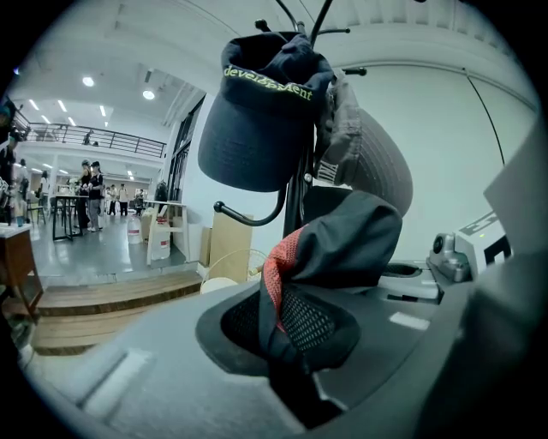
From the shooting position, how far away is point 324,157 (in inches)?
5.92

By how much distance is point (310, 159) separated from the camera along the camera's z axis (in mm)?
163

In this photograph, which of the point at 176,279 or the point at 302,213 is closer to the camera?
the point at 302,213

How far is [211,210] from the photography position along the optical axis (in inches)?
58.36

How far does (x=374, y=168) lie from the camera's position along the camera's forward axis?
117mm

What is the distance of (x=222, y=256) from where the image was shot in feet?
4.152

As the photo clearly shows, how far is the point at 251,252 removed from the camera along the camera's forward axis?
1081 mm

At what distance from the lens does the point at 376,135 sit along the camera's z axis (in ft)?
0.338

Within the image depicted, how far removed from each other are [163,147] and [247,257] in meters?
6.607

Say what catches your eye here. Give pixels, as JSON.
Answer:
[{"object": "garment", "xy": [330, 257]}]

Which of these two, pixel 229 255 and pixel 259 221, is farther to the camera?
pixel 229 255

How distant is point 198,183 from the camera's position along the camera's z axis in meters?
1.730

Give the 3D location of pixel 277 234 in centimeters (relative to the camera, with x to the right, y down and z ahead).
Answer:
(3.0, 12.9, 94.5)

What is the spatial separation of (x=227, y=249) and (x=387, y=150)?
1336 mm

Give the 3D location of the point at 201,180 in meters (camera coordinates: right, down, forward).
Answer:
(-1.029, -0.522, 1.671)

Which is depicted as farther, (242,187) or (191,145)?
(191,145)

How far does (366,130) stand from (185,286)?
63.87 inches

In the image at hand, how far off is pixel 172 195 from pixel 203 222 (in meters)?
3.282
